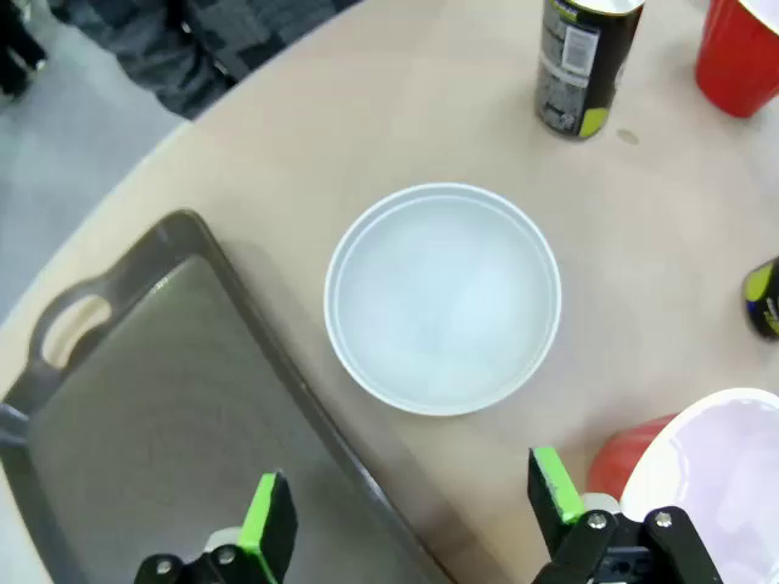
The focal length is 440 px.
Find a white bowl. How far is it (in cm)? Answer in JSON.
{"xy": [441, 298], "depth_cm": 25.0}
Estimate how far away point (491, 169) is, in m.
0.265
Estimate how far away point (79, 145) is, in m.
1.285
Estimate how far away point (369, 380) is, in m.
0.227
